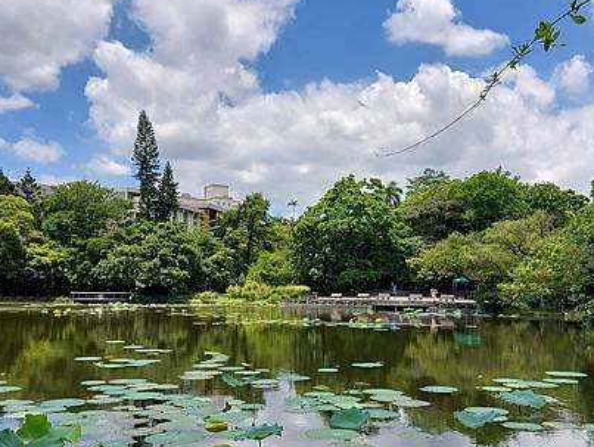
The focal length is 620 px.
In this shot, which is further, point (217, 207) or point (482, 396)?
point (217, 207)

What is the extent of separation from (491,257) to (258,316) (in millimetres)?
10441

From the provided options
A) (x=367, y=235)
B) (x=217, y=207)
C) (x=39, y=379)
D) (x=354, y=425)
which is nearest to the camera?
(x=354, y=425)

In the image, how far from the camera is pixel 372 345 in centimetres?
1501

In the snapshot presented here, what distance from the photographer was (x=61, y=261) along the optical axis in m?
38.1

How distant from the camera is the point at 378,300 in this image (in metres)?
32.5

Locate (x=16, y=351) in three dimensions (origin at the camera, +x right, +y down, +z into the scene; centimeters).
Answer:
(-576, 266, 1312)

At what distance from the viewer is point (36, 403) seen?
25.3 ft

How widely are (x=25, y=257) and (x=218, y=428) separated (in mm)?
34175

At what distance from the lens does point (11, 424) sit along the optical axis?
6.79 m

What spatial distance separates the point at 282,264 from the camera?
1614 inches

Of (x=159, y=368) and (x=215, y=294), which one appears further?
(x=215, y=294)

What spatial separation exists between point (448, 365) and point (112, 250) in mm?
30130

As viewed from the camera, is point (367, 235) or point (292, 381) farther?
point (367, 235)

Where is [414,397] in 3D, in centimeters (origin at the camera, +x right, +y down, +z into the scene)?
(163, 241, 840)

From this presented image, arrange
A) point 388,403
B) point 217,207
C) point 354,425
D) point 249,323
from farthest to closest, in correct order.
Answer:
point 217,207, point 249,323, point 388,403, point 354,425

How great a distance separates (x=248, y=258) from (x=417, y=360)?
33.1 meters

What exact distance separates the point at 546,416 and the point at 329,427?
2744mm

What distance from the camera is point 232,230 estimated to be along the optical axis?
45.8 meters

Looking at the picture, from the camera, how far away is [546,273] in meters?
22.6

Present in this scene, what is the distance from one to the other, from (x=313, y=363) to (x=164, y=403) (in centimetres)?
483

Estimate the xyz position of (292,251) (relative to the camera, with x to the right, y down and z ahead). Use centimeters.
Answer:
(-25, 176, 3873)

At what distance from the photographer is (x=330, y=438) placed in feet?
19.7
